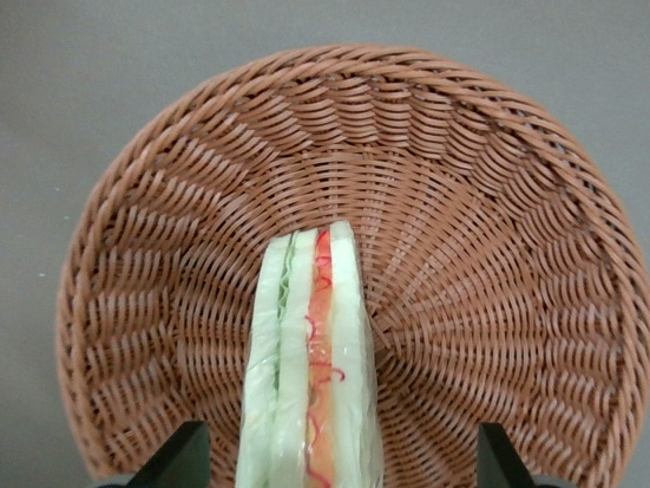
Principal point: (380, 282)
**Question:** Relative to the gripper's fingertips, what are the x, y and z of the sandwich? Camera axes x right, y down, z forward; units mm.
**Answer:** [-17, -16, 24]

